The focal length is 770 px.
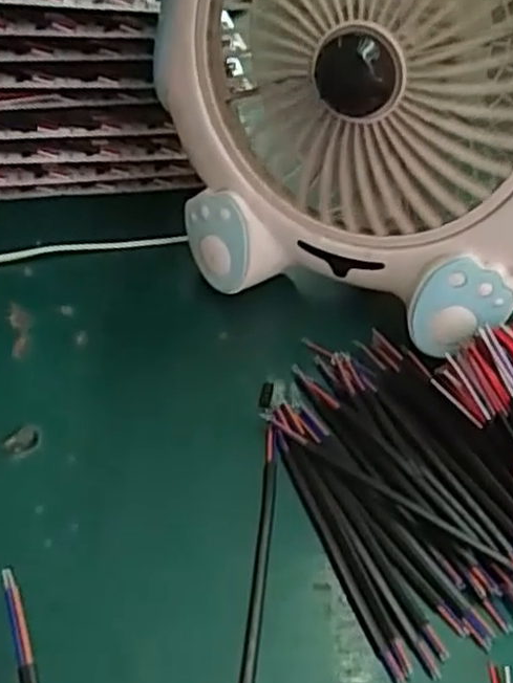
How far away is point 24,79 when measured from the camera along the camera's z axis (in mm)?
506

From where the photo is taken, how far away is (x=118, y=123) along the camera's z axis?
1.747ft

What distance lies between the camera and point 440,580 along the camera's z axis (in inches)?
12.21

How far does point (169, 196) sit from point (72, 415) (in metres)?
0.229

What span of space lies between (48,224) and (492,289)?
32.9 cm

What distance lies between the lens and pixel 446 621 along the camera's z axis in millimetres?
299

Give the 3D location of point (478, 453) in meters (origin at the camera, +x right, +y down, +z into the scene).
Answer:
(0.101, 0.051, 0.346)

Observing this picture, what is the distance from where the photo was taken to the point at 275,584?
0.311 metres

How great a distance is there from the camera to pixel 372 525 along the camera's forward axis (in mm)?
329

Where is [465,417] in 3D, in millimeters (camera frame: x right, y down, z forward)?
(99, 36, 362)

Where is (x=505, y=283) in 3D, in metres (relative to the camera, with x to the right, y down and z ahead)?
(0.125, -0.029, 0.378)

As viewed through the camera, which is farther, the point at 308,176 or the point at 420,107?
the point at 308,176

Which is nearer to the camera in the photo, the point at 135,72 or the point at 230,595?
the point at 230,595

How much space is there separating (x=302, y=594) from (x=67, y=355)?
7.35 inches

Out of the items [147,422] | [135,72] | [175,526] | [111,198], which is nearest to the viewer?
[175,526]

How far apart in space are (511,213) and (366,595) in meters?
0.191

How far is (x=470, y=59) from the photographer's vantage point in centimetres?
33.7

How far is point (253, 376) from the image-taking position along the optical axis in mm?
406

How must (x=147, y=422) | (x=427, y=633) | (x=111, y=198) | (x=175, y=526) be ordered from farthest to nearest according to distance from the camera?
1. (x=111, y=198)
2. (x=147, y=422)
3. (x=175, y=526)
4. (x=427, y=633)

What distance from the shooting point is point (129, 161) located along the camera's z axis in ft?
1.800

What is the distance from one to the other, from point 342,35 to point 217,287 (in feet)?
0.546

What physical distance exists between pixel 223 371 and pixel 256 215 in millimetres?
93

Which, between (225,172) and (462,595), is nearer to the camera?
(462,595)
